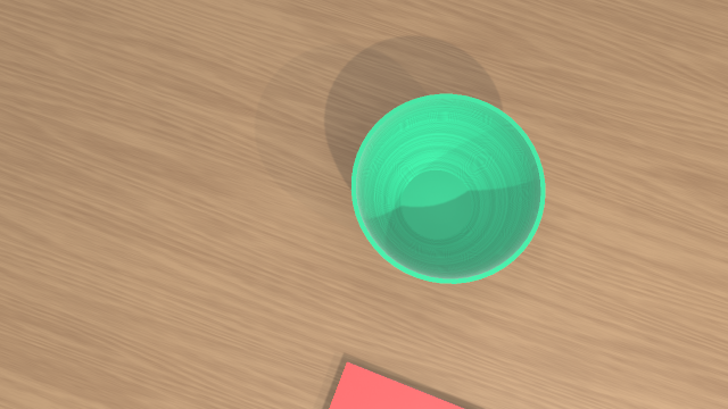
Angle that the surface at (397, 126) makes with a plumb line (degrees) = 18
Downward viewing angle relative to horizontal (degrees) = 79
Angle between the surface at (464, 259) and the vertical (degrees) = 32
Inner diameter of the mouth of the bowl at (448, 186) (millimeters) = 85
